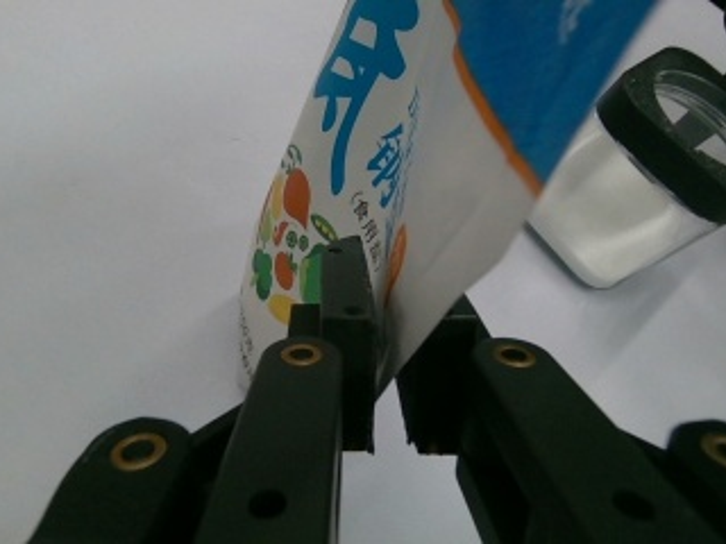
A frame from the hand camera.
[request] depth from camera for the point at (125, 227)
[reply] About 18.5 centimeters.
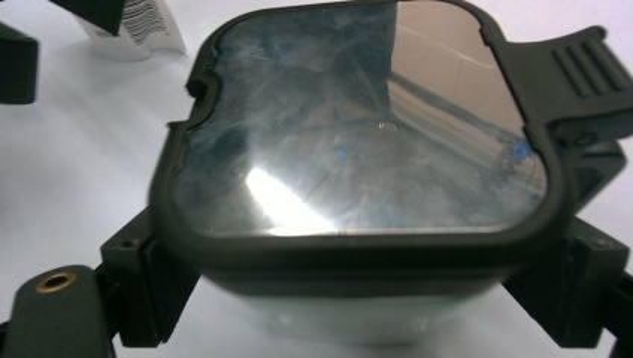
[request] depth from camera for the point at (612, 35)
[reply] About 19.8 centimeters.
